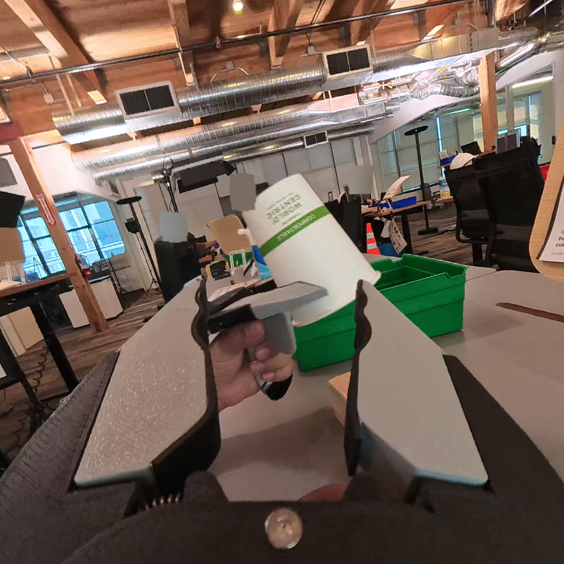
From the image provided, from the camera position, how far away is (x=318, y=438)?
332 millimetres

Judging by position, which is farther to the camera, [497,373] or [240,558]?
[497,373]

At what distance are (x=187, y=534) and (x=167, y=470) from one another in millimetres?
18

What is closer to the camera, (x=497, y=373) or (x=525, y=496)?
(x=525, y=496)

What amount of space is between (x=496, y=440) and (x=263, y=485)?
282 mm

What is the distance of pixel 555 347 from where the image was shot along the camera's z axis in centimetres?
39.0

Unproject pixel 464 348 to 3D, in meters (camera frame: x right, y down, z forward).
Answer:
(0.258, 0.098, 0.439)

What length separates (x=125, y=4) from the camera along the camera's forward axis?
11.757ft

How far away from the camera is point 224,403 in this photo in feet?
1.059

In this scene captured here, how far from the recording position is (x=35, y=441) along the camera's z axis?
64 millimetres

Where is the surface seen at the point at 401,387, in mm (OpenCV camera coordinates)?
(30, 27, 77)

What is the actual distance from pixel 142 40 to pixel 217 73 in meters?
1.080

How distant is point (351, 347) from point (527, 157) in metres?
1.460

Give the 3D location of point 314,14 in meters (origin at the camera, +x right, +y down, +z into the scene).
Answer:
(0.444, -3.540, 4.637)

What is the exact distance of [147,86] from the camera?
411.5 cm

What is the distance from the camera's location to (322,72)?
4.578 meters

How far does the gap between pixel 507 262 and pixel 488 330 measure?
162.6 cm

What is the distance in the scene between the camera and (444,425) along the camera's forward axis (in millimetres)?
67

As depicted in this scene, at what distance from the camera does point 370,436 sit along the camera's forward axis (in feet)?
0.216

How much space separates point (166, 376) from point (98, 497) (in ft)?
0.099
